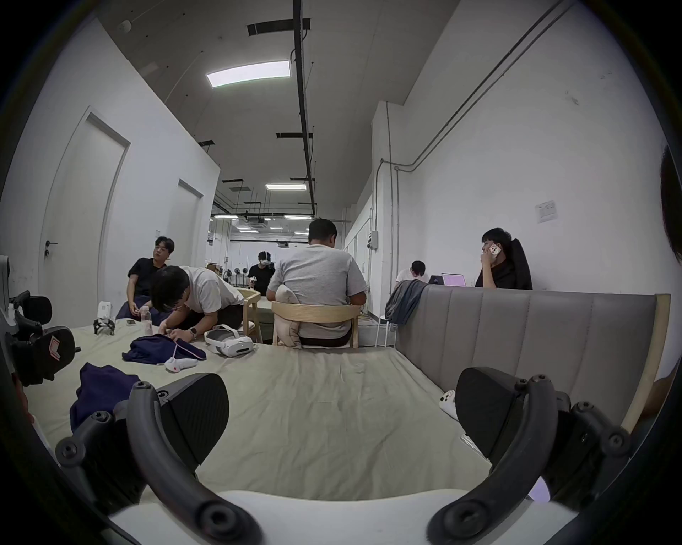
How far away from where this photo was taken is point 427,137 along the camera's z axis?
302.2 cm

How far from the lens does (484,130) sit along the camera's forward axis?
1.591 meters

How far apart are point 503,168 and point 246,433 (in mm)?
2646

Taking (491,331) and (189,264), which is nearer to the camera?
(491,331)

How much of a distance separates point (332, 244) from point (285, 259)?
0.337m

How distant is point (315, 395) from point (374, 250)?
3.992m

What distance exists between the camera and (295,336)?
3.541 ft

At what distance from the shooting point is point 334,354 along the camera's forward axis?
98.0 cm

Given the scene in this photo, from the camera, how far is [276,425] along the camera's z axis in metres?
0.406

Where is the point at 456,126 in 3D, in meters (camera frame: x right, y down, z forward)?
(1.682, -2.136, 2.122)

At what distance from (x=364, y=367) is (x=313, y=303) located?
438 millimetres

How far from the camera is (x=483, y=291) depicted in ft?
1.601

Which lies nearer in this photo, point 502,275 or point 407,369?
point 407,369

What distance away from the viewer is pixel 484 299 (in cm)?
46.8

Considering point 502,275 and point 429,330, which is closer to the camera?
point 429,330

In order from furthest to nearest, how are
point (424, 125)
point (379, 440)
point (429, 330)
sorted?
point (424, 125), point (429, 330), point (379, 440)

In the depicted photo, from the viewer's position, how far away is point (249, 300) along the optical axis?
133.3 centimetres

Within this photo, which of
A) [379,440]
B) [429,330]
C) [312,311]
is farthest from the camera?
[312,311]

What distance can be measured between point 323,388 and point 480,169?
2675 mm

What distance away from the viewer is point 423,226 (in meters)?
3.441

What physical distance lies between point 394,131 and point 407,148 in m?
0.560

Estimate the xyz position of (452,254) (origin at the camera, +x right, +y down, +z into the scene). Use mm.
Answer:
(1563, -266, 2569)

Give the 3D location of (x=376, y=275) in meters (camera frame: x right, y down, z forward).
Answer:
(0.750, 0.043, 4.241)
